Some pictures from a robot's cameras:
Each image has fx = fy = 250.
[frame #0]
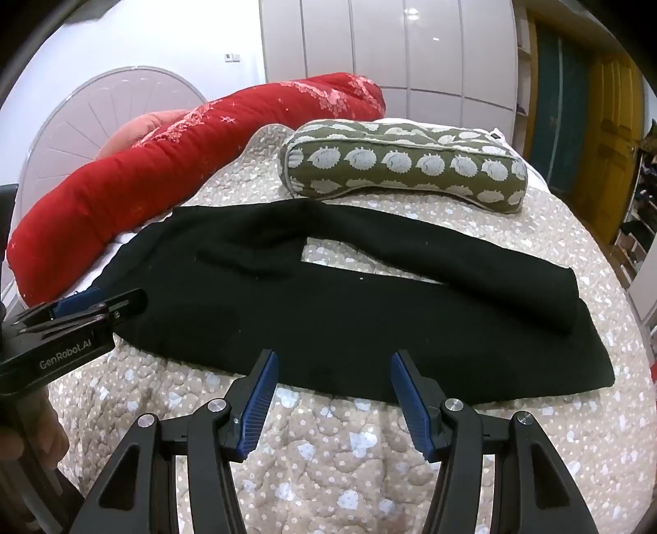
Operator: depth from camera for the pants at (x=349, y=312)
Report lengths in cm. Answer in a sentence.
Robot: Its depth is about 20.2cm.
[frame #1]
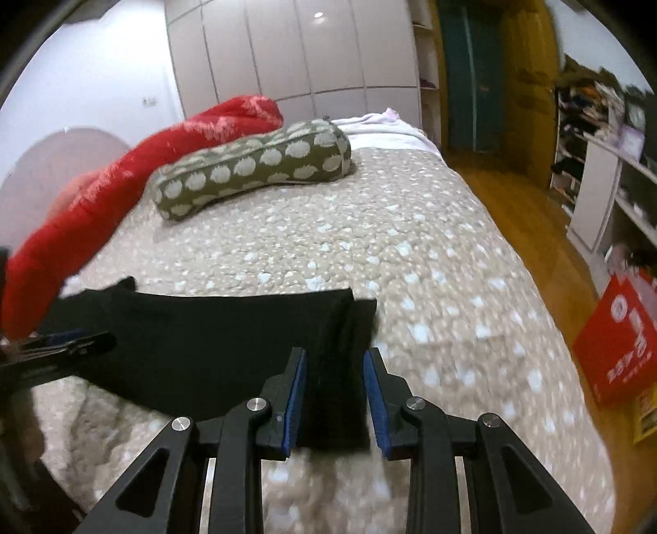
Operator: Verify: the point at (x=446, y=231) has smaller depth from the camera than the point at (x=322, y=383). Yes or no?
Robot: no
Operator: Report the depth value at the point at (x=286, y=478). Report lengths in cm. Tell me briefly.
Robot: Close to 11.8cm.
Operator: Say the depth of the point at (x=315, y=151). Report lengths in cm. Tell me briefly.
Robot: About 38.4cm.
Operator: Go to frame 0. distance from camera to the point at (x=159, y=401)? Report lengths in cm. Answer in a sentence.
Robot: I'd estimate 15.6cm.
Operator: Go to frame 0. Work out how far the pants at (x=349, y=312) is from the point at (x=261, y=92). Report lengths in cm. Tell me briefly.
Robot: Around 67.6cm, point to point.
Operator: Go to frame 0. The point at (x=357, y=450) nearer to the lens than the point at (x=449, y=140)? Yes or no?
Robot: yes
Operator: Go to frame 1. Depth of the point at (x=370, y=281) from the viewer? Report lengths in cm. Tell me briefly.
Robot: Estimated at 22.3cm.
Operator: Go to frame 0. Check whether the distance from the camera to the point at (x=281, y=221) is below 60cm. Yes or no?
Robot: yes
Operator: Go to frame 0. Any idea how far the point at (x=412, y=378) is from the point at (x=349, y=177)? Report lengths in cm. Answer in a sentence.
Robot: The distance is about 31.6cm.
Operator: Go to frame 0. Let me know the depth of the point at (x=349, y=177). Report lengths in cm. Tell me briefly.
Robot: Close to 34.0cm.
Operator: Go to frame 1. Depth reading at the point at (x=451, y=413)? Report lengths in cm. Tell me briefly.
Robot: About 13.3cm.
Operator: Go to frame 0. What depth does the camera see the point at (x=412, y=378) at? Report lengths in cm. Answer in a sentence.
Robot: It's about 9.5cm away.
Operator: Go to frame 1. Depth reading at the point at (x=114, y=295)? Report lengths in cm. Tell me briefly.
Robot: About 24.0cm from the camera.
